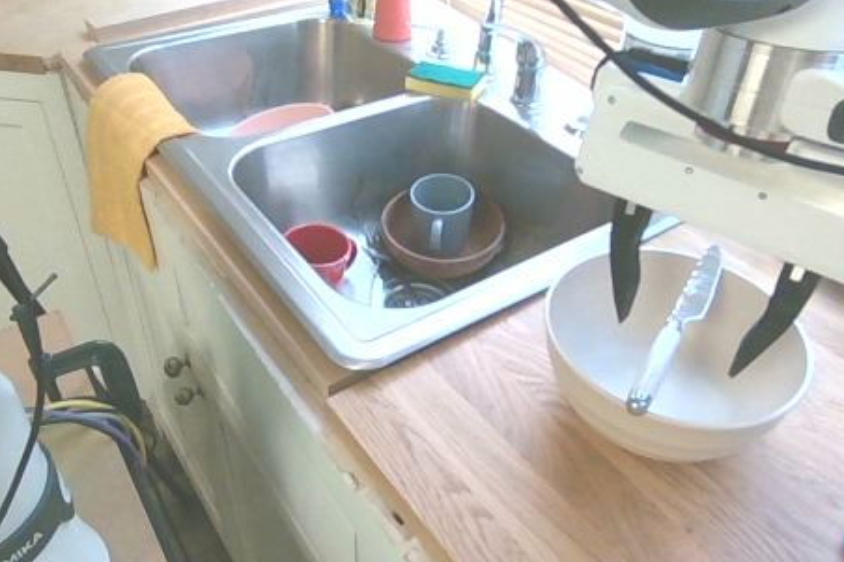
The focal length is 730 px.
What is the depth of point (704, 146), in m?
0.444
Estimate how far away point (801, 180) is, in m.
0.413
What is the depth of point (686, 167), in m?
0.453
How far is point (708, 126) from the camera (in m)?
0.427
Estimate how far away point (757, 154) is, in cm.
42.5
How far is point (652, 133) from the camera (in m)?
0.464
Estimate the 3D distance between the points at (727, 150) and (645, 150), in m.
0.049
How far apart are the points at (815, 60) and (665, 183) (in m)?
0.116
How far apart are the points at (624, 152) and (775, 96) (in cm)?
10.7
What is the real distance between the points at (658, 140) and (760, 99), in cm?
8.0
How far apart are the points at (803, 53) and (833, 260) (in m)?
0.122
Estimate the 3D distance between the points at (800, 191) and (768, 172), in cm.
2.0
